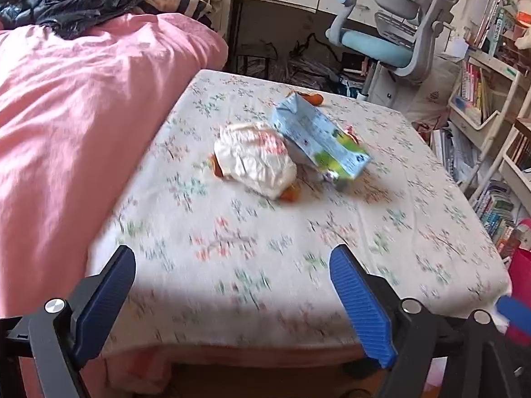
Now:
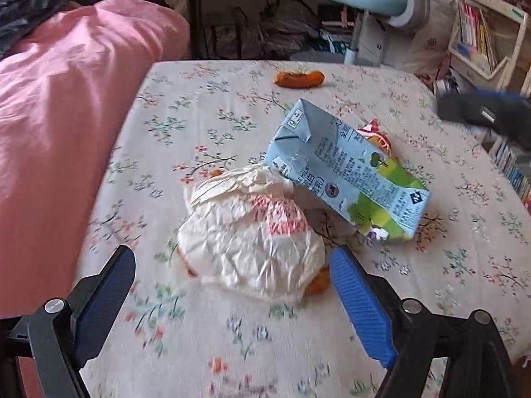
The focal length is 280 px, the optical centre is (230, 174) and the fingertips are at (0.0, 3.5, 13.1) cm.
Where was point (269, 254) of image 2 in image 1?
[264, 162]
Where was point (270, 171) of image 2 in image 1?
[270, 126]
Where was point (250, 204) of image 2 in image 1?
[257, 135]
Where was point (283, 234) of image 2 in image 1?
[273, 153]
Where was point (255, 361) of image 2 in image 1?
[246, 224]
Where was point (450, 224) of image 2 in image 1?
[395, 197]
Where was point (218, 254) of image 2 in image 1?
[235, 156]
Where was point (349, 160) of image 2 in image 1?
[318, 130]
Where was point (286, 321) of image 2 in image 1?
[268, 210]
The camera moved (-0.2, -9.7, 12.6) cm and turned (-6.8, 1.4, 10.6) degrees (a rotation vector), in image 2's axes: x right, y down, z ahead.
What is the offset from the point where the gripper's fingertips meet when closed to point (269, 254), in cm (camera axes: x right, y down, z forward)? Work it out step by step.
Same point in image 1: (264, 162)
Lens distortion: small
Without the rotation = (264, 162) rotated by (6.8, -1.4, -10.6) degrees = (252, 123)
Parallax in y = 123 - 254 = -131 px
Pixels from centre = 123 - 174 = -51 px
Depth = (focal length * move down - pixels from centre * move ahead) / parallax = (280 * (-9.7) - (-51) * 12.6) / (-131) = (-2716 - (-642.6)) / (-131) = -2073.4 / (-131) = 15.8 cm
Right of the camera: about 2.3 cm
Down from the camera: about 4.7 cm
Offset = (right, down, depth) - fingertips = (2.3, 4.7, 15.8) - (0.0, 3.5, 13.1) = (2.3, 1.2, 2.7) cm
Is that point where the fingertips would close? no
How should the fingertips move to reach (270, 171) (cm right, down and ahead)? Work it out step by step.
Same point in image 1: (270, 126)
Lens distortion: small
Without the rotation = (270, 126) rotated by (6.8, -1.4, -10.6) degrees = (251, 85)
Parallax in y = 85 - 171 = -86 px
Pixels from centre = 85 - 174 = -89 px
Depth = (focal length * move down - pixels from centre * move ahead) / parallax = (280 * (-9.7) - (-89) * 12.6) / (-86) = (-2716 - (-1121.4)) / (-86) = -1594.6 / (-86) = 18.5 cm
Right of the camera = (x - centre x) * depth / focal length = (270 - 230) * 18.5 / 280 = 2.6 cm
Down from the camera = (y - centre y) * depth / focal length = (171 - 174) * 18.5 / 280 = -0.2 cm
Offset = (right, down, depth) - fingertips = (2.6, -0.2, 18.5) - (0.0, 3.5, 13.1) = (2.6, -3.7, 5.4) cm
Is that point where the fingertips would close? no
